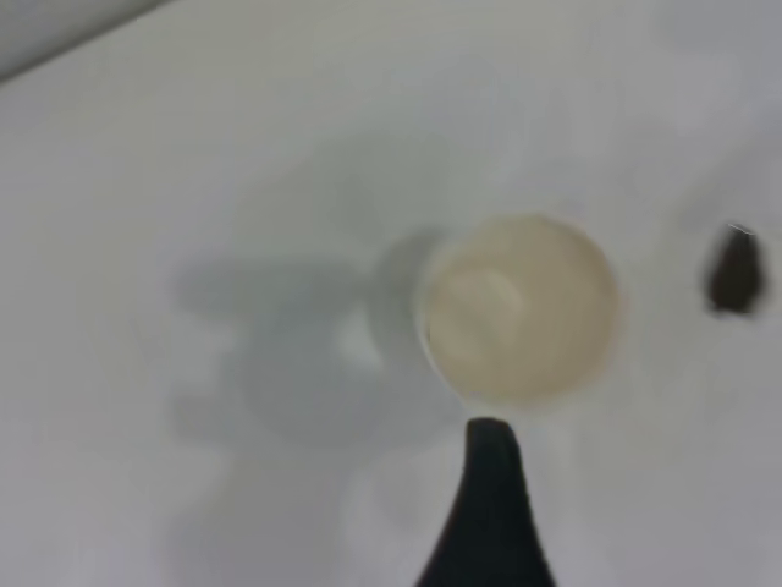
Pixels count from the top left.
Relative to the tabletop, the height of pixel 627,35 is 0 in.
